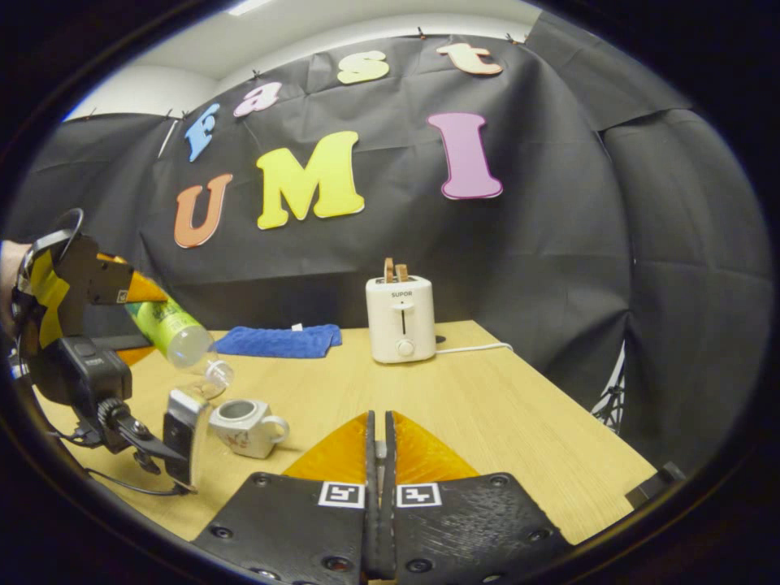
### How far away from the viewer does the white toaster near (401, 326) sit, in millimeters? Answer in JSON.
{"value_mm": 484}

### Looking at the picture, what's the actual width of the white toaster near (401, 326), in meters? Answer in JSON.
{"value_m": 0.121}

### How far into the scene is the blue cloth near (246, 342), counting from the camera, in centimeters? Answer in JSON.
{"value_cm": 64.3}

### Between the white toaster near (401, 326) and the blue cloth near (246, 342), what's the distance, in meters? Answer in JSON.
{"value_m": 0.425}

